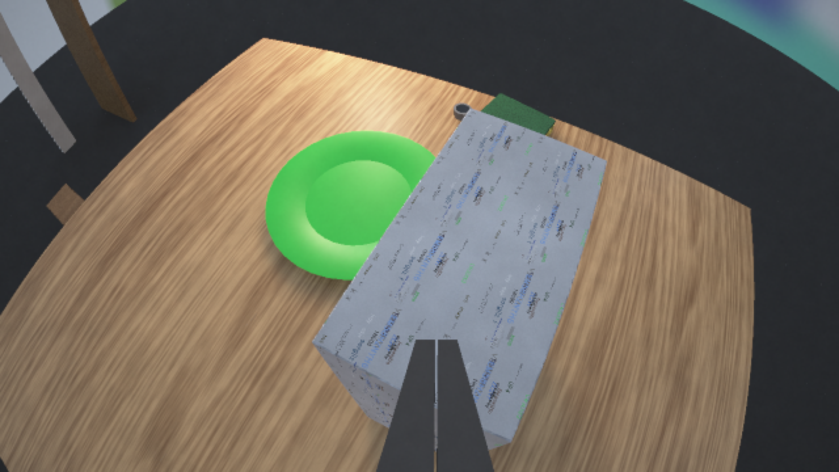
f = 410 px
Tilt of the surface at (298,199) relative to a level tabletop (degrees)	17
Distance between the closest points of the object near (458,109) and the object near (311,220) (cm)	9.6
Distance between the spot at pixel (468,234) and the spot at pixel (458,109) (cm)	48.1
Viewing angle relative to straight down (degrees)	33
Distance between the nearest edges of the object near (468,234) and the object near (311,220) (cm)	3.5
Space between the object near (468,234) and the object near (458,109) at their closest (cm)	28.2
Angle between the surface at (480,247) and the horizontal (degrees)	0
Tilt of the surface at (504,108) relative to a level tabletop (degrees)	0
